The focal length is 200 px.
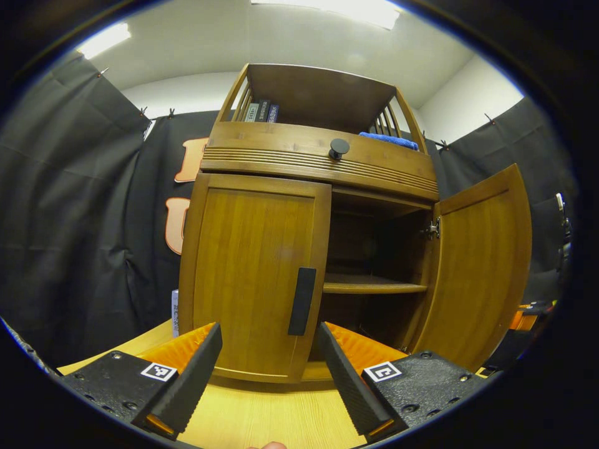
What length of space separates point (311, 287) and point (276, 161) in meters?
0.286

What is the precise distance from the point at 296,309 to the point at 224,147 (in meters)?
0.405

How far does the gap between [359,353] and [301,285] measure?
0.803 feet

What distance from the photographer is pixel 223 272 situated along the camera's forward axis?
34.4 centimetres

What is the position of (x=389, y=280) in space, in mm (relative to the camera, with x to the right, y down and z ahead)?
(273, 187, 537)

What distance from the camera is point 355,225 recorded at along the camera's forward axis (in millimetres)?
780

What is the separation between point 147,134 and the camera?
3.027 feet

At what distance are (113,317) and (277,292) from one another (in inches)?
36.51

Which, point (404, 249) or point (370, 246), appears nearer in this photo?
point (404, 249)

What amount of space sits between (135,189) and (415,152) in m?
1.243

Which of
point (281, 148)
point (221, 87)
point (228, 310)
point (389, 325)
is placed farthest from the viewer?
point (221, 87)

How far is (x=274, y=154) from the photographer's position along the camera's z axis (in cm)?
39.8

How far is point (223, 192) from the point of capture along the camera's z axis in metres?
0.367

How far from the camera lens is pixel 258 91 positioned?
0.679 meters

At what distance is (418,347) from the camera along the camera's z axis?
348mm

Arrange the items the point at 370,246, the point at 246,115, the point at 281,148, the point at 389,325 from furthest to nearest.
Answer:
the point at 370,246, the point at 246,115, the point at 389,325, the point at 281,148

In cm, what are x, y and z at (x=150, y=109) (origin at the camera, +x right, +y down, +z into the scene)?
(-112.1, -106.6, 99.4)

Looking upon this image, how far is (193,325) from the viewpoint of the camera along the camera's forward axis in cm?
32.0

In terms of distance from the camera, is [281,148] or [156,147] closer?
[281,148]

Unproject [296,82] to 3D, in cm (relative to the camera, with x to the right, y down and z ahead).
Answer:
(1.6, -65.4, 62.2)

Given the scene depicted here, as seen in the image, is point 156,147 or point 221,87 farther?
point 221,87

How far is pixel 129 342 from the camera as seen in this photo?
0.349 meters

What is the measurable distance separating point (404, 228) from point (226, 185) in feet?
1.715
